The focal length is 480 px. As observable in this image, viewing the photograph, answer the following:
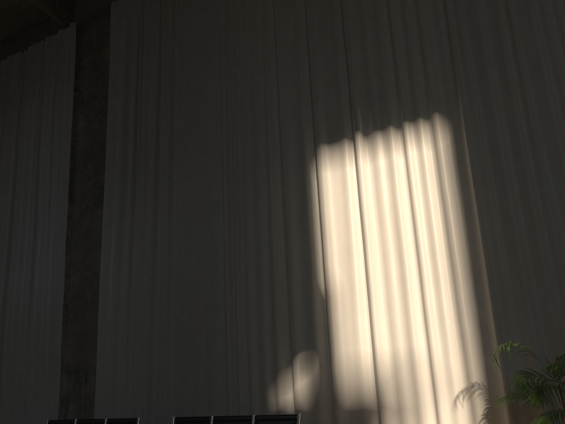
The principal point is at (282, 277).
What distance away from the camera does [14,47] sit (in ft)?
36.7

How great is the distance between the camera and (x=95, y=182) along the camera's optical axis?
9119 millimetres

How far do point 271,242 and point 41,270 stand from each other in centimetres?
492

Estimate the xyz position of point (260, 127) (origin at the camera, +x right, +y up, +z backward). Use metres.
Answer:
(-0.34, 2.29, -7.40)

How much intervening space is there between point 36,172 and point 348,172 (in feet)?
21.6

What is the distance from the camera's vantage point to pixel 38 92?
1014cm

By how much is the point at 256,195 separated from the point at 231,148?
1003mm

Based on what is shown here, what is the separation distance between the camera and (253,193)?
728cm

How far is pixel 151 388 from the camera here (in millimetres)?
7488

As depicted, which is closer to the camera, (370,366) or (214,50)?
(370,366)

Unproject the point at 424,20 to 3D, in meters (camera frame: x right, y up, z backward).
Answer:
(1.90, 3.44, -6.48)

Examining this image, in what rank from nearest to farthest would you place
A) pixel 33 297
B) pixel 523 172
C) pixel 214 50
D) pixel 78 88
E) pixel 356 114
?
pixel 523 172, pixel 356 114, pixel 214 50, pixel 33 297, pixel 78 88

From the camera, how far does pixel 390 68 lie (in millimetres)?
6653

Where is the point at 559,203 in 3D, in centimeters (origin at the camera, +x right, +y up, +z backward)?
(308, 82, -539)

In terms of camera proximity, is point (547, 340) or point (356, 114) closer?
point (547, 340)

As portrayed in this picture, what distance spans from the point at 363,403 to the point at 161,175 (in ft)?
16.4

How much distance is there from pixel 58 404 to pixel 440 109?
25.0 ft

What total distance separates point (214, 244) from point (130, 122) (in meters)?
3.13

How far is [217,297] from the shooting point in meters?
7.21

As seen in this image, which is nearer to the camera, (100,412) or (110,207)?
(100,412)

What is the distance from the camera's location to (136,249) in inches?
317

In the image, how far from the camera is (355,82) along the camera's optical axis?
6741mm

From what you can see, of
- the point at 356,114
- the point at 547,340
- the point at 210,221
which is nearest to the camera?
the point at 547,340
